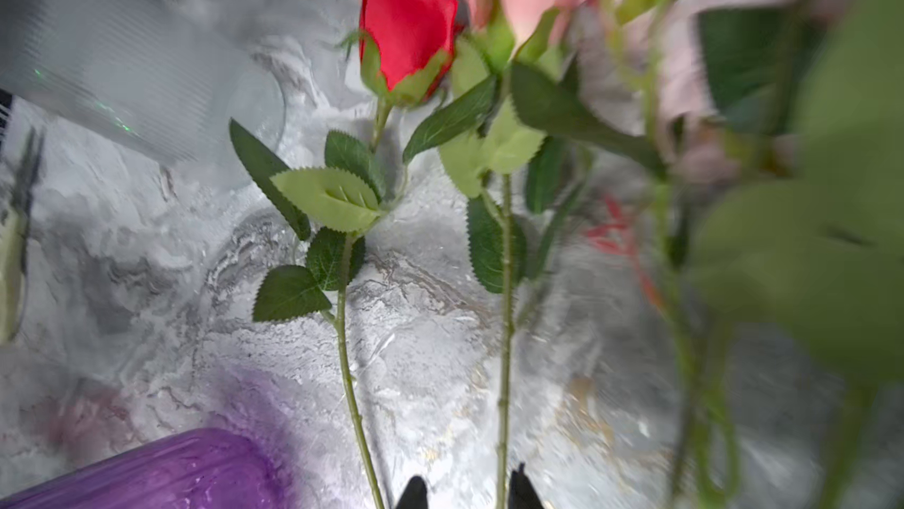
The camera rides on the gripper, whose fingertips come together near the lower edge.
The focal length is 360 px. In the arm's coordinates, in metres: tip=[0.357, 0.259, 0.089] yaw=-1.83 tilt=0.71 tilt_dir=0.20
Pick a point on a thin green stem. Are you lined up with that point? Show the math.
Thin green stem: at (504, 368)
Where the gripper would land if lowered vertically: (524, 432)
Gap right in the image ≈ -0.009 m
Gap up in the image ≈ 0.028 m
Image right, in the arm's axes = (cos(yaw), sin(yaw)) = (cos(-1.83), sin(-1.83)) = (-0.256, -0.967)
Image up, in the arm's axes = (-sin(yaw), cos(yaw)) = (0.967, -0.256)
Move = gap right * image right + gap up * image up = -0.009 * (-0.256, -0.967) + 0.028 * (0.967, -0.256) = (0.029, 0.002) m
New position = tip + move = (0.357, 0.259) + (0.029, 0.002) = (0.386, 0.261) m
Length of the move = sqrt(0.029^2 + 0.002^2) = 0.029 m
Lined up (within 0.02 m)? 0.029 >= 0.02, so no
